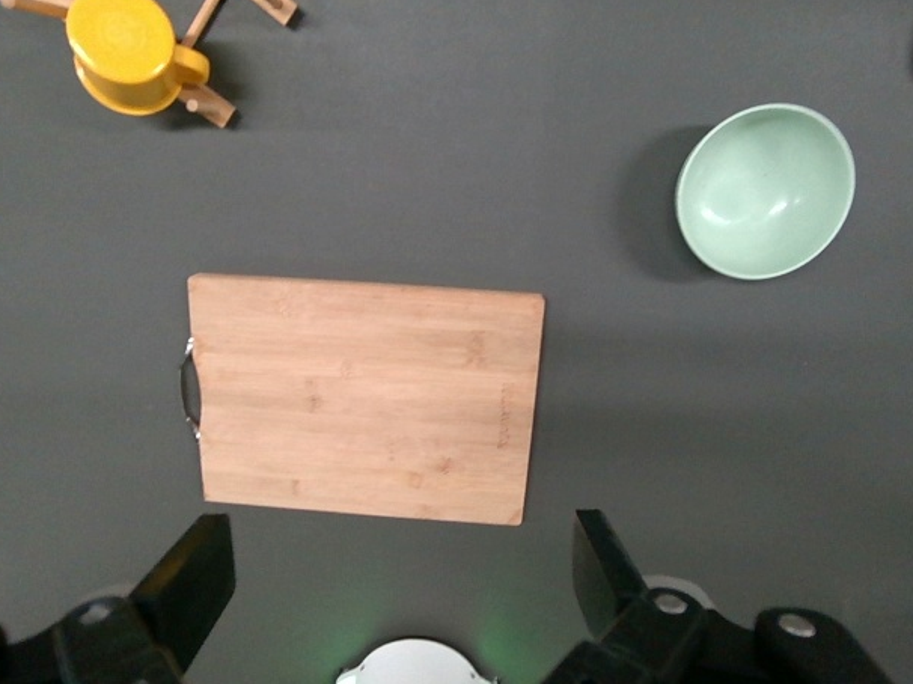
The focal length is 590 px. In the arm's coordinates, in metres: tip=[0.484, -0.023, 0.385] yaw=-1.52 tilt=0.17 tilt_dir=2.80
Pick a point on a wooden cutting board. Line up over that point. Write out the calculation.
Wooden cutting board: at (354, 396)
Where the gripper would land: (457, 295)
Offset right in the image: about -0.099 m
Offset up in the image: about -0.099 m
Image right, in the arm's axes = (cos(yaw), sin(yaw)) = (cos(-1.52), sin(-1.52)) = (0.051, -0.999)
Image up, in the arm's axes = (-sin(yaw), cos(yaw)) = (0.999, 0.051)
Move = offset right * image right + offset up * image up = -0.099 * (0.051, -0.999) + (-0.099) * (0.999, 0.051) = (-0.104, 0.094) m
Target = tip + move = (0.484, -0.023) + (-0.104, 0.094) = (0.380, 0.071) m
Length of the move = sqrt((-0.104)^2 + 0.094^2) = 0.140 m
Lined up before moving (within 0.02 m)? 0.140 >= 0.02, so no
